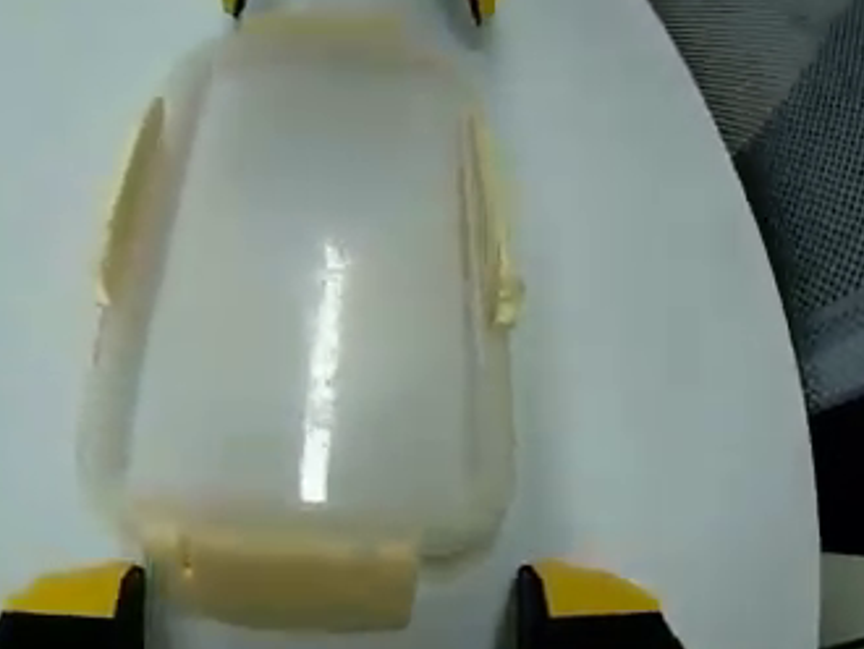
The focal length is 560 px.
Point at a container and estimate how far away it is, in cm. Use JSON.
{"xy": [297, 438], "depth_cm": 14.1}
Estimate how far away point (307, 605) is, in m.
0.120
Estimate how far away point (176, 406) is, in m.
0.143
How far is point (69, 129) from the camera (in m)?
0.187
